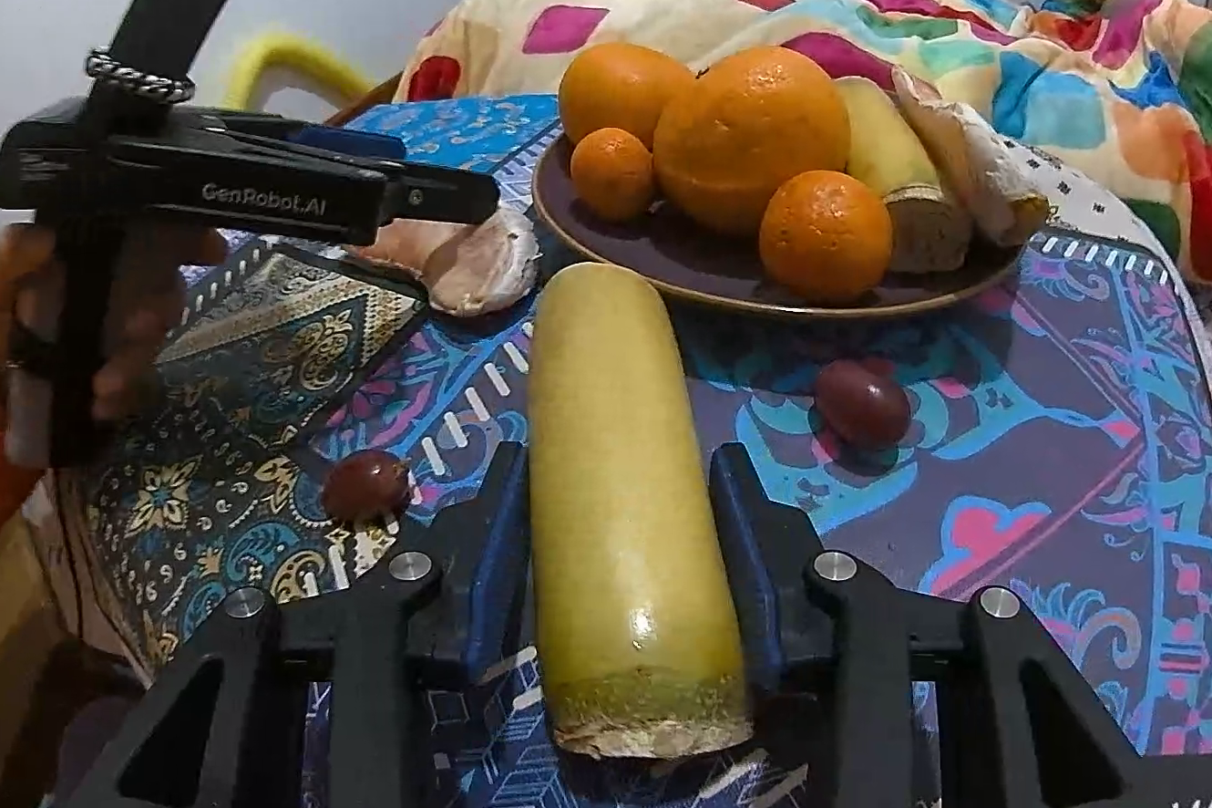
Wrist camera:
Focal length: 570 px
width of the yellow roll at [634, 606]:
3.3 centimeters.
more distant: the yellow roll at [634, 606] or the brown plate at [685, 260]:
The brown plate.
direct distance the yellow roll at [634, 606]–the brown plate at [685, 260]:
12.0 centimeters.
